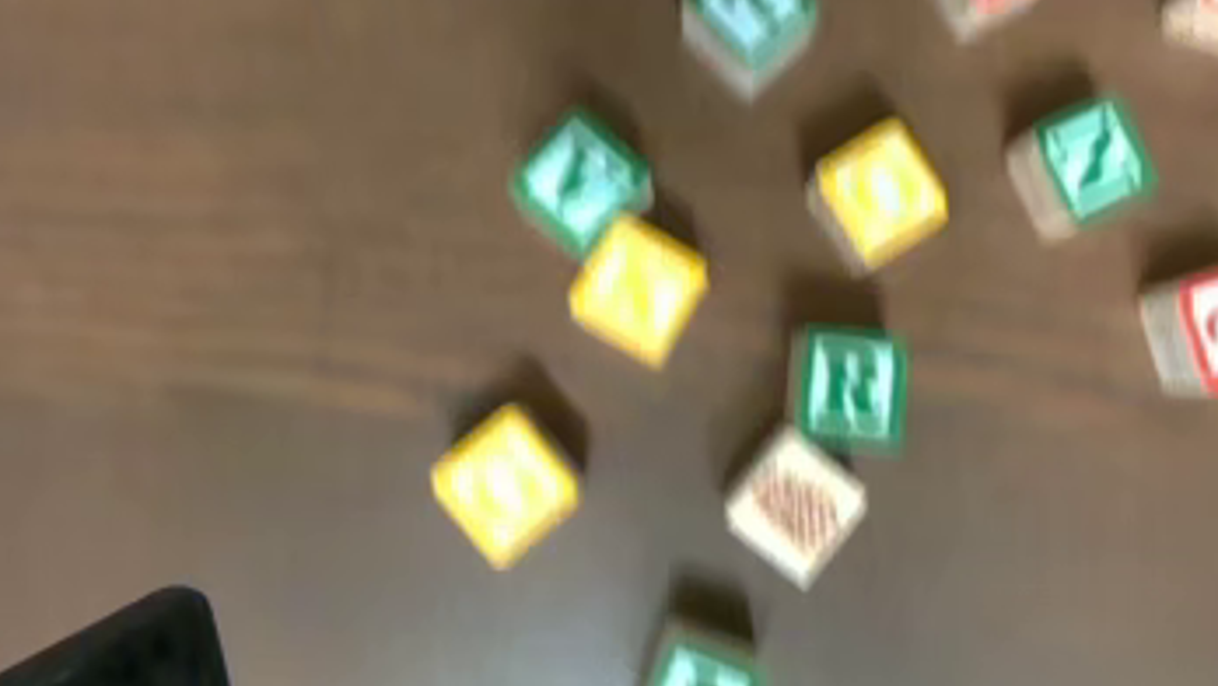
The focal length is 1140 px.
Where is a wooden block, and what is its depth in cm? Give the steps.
Location: (509, 484)
Edges: (458, 525), (554, 444)
Size in the image = √((554 − 458)² + (525 − 444)²) = 126 px
Real size ≈ 3.4 cm
Depth = focal length × real size / size in the image = 1140 × 3.4 / 126 = 30.8 cm
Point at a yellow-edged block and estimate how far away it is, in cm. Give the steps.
Location: (638, 288)
Edges: (608, 342), (668, 235)
Size in the image = √((668 − 608)² + (342 − 235)²) = 123 px
Real size ≈ 3.5 cm
Depth = focal length × real size / size in the image = 1140 × 3.5 / 123 = 32.4 cm
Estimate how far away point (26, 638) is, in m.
0.327
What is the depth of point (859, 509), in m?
0.322
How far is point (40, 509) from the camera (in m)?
0.331
